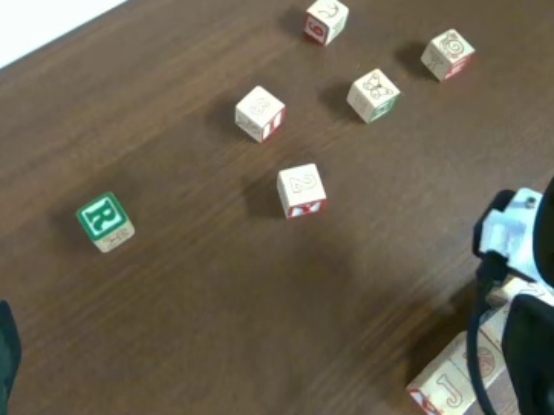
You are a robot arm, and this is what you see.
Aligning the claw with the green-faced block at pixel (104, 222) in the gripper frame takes 11.9 cm left and 14.0 cm down.
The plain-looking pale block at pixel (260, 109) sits 33.1 cm from the gripper's fingertips.
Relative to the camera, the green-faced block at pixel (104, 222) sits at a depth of 37.0 cm.
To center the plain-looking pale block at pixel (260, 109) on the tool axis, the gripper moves 0.3 cm left and 8.3 cm down.
